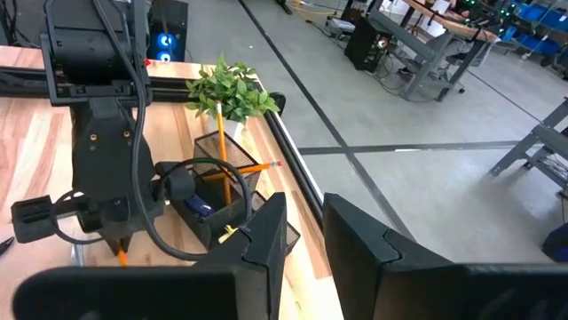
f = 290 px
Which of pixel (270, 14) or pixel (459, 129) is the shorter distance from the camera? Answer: pixel (459, 129)
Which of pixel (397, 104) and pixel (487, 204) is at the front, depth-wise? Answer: pixel (487, 204)
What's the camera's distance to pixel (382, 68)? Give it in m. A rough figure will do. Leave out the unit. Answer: 3.4
